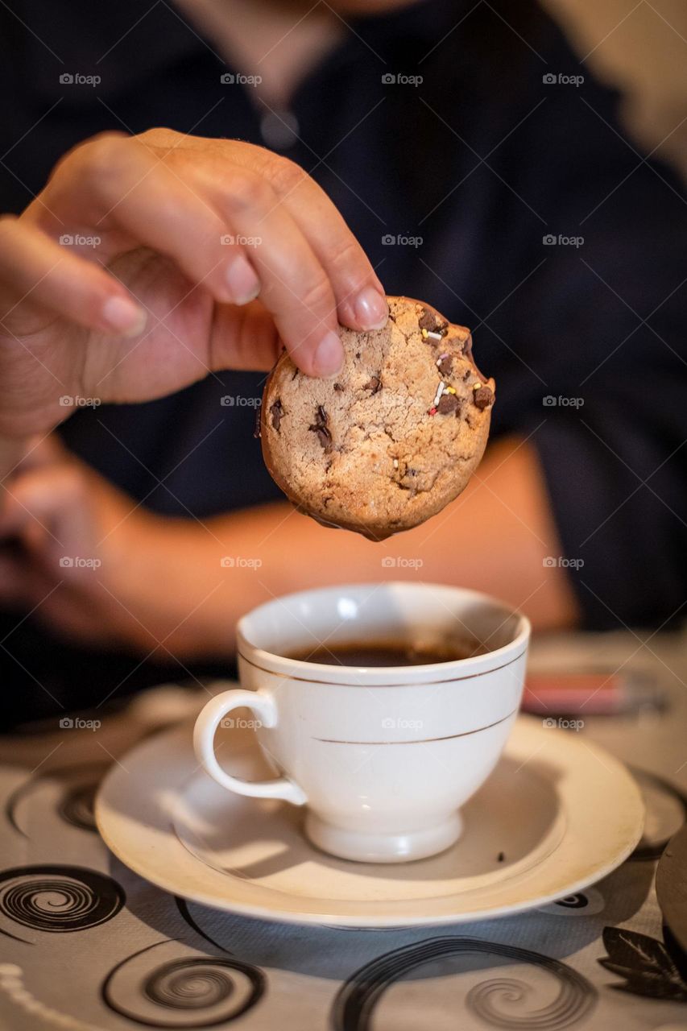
Q1. Can the hand, opened 4.7 cm, get around the white coffee cup?
A1. no

Q2. What would a ruler say the white saucer is, lengthwise? Use a full sentence.
A2. The estimated length of the white saucer is 14.9 cm.

Q3. Tell me how wide the chocolate chip cookie is. Use a full sentence.
A3. The width of the chocolate chip cookie is 6.7 cm.

Q4. The white saucer — depth? Use a full sentence.
A4. The scene depth at the white saucer is 37.8 cm.

